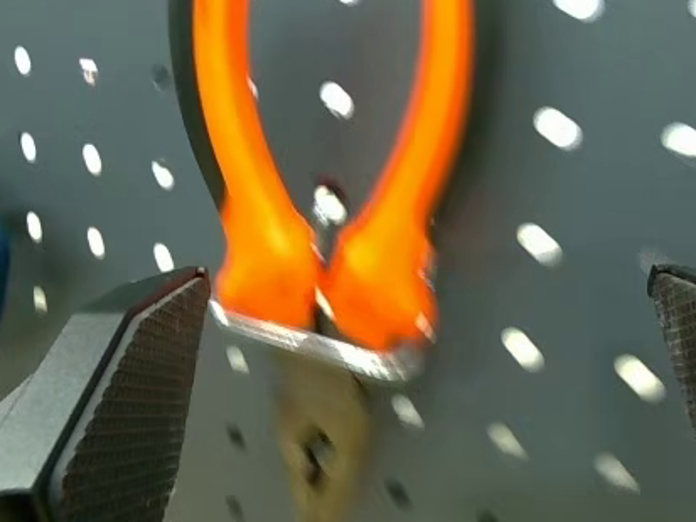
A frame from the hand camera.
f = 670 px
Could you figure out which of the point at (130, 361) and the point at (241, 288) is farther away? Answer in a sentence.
Checking the point at (130, 361) against the point at (241, 288), the farther from the camera turns out to be the point at (241, 288).
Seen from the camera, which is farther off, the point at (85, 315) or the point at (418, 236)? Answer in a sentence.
Given the point at (85, 315) and the point at (418, 236), the farther one from the lens is the point at (418, 236).
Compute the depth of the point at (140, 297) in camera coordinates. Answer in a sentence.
The estimated depth of the point at (140, 297) from the camera is 8 cm.
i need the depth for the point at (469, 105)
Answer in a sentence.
In this image, the depth of the point at (469, 105) is roughly 12 cm.
